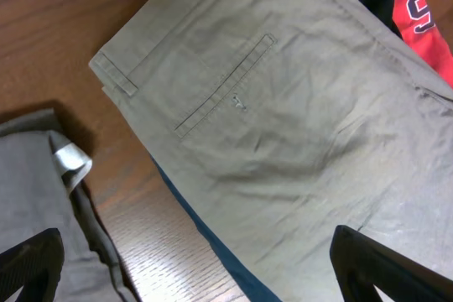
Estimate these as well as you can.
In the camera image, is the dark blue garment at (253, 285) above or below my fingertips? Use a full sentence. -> The dark blue garment at (253, 285) appears below the fingertips in the camera image.
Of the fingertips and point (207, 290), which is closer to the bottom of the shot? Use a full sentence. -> Point (207, 290) is closer to the bottom edge than the fingertips.
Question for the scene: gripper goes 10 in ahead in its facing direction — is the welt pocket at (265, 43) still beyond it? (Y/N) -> N
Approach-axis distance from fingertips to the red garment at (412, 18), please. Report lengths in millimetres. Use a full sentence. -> The axial distance from the jaws to the red garment at (412, 18) is 284 mm.
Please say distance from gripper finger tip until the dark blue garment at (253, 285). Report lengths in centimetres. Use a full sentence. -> The distance separating the dark blue garment at (253, 285) from the fingertips is 25.4 cm.
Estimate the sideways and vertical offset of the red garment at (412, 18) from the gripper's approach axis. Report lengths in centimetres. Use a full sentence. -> The alignment correction needed for the red garment at (412, 18) in gripper coordinates is 25.5 cm to the right and 8.1 cm up.
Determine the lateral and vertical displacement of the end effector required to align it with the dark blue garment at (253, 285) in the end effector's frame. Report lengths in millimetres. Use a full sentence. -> Aligning the claw with the dark blue garment at (253, 285) in the gripper's frame takes 66 mm to the right and 197 mm down.
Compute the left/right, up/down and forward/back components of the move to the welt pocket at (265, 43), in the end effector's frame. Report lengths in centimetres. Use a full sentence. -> In the end effector's own frame, reaching the welt pocket at (265, 43) takes a move of 6.9 cm to the right, 5.6 cm up and 21.9 cm forward.
